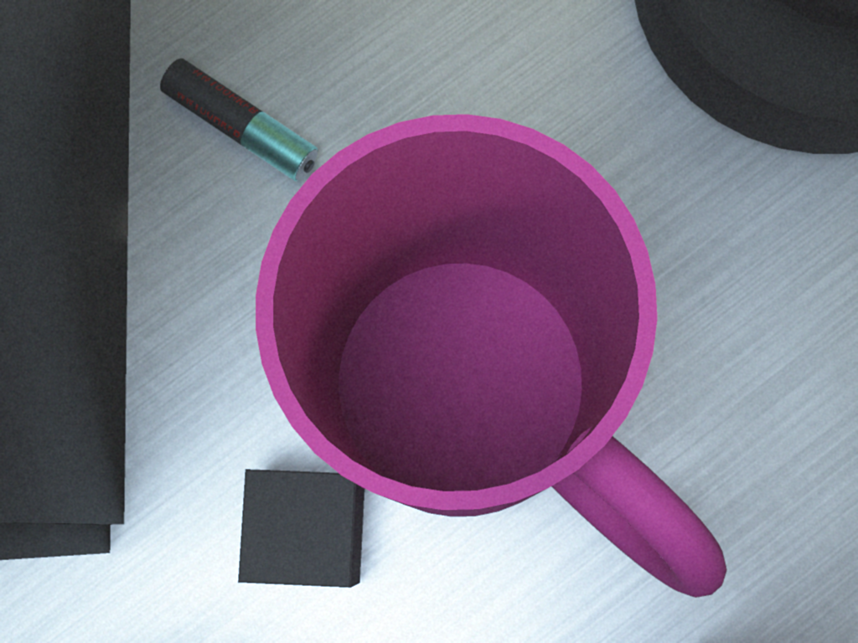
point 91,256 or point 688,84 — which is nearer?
point 91,256

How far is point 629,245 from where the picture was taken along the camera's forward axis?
214mm

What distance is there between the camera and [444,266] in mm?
326

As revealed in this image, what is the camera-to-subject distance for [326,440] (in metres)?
0.210

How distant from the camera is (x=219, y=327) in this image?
330mm

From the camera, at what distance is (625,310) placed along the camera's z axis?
0.230 metres

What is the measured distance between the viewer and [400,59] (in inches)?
13.39

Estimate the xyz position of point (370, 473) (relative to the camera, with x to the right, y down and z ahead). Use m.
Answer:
(-0.010, 0.025, 0.209)

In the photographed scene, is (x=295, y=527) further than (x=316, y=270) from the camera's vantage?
Yes

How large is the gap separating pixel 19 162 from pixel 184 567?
11.6cm

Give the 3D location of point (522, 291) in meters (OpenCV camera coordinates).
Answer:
(0.024, -0.008, 0.325)

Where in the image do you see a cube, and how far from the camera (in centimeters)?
(301, 529), 29.5 centimeters

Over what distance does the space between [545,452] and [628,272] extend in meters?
0.107

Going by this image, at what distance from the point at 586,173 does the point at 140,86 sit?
0.547ft

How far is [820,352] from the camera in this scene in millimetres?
324

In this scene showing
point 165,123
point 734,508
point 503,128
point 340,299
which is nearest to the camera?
point 503,128

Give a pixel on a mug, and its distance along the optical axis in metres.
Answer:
(474, 333), 0.323 metres

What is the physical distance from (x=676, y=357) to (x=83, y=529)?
152mm

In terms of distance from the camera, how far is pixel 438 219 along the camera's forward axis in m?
0.279
